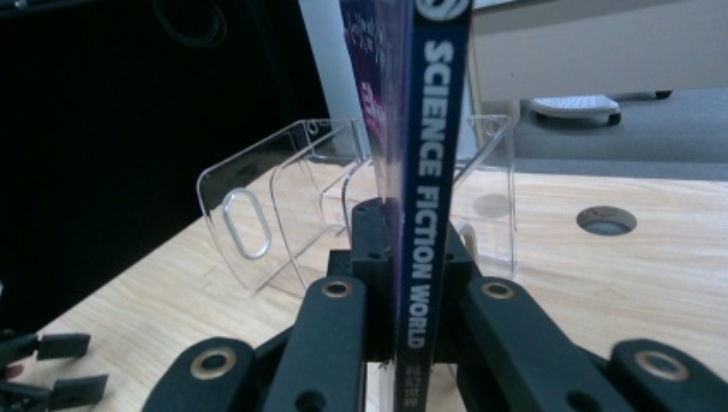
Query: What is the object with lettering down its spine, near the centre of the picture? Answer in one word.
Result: Book
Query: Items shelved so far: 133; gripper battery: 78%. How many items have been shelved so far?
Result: So far, 133 items have been shelved.
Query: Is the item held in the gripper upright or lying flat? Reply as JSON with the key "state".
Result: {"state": "upright"}
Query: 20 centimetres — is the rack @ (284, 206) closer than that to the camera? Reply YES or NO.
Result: NO
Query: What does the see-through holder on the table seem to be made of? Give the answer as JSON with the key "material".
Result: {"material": "clear plastic"}
